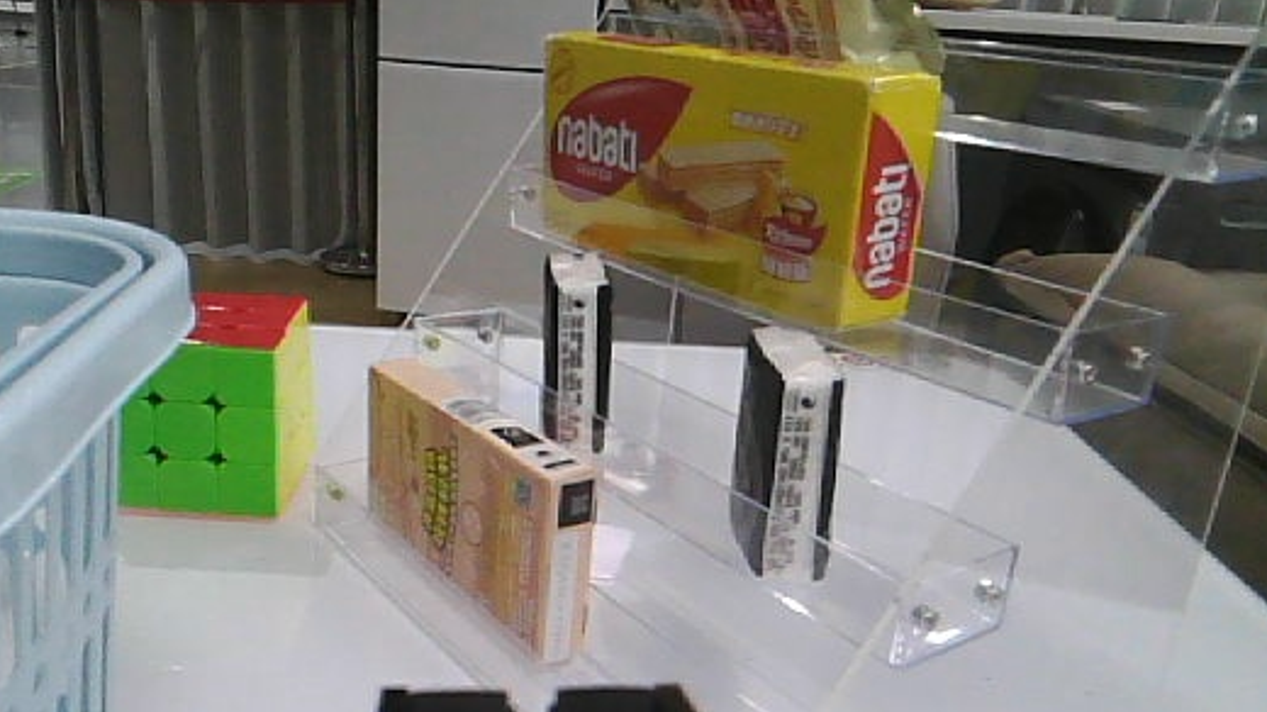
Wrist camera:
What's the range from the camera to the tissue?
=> Approximately 398 millimeters.
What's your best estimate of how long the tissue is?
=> around 83 millimeters
